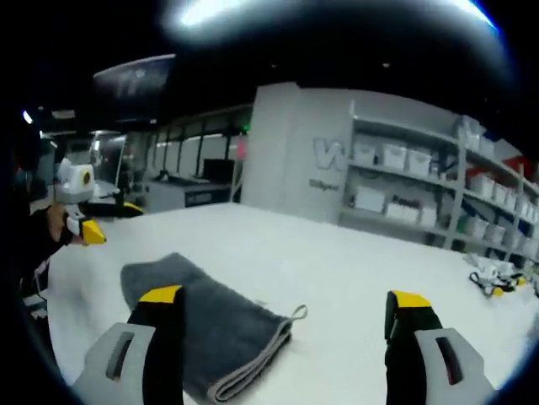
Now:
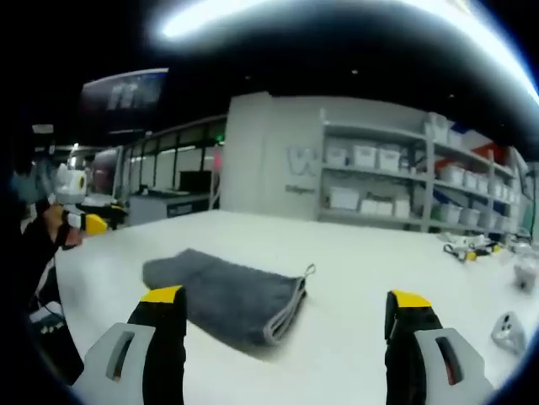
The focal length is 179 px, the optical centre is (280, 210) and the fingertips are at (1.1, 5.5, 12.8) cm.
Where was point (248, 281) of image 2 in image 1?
[224, 309]
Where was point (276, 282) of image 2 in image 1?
[255, 316]
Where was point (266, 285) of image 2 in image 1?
[242, 319]
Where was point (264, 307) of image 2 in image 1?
[228, 352]
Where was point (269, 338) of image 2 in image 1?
[213, 400]
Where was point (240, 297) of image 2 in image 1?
[205, 331]
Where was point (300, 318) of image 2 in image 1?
[277, 365]
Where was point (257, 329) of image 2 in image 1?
[205, 383]
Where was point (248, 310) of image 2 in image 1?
[209, 350]
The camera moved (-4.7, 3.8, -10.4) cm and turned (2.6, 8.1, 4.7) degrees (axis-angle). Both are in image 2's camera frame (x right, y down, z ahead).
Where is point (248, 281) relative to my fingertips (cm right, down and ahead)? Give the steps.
Same point in image 1: (224, 309)
Lens distortion: too large to triangulate
Depth by eye ≈ 32.6 cm
Right of the camera ≈ -6.2 cm
Down from the camera ≈ 13.8 cm
From the fingertips = (right, down, depth) − fingertips = (-6.2, 13.8, 32.6) − (1.1, 5.5, 12.8) = (-7.3, 8.3, 19.8) cm
Between the fingers? no
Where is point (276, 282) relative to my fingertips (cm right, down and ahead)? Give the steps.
Same point in image 1: (255, 316)
Lens distortion: too large to triangulate
Depth by eye ≈ 32.8 cm
Right of the camera ≈ -0.8 cm
Down from the camera ≈ 14.0 cm
From the fingertips = (right, down, depth) − fingertips = (-0.8, 14.0, 32.8) − (1.1, 5.5, 12.8) = (-1.9, 8.5, 20.0) cm
Between the fingers? no
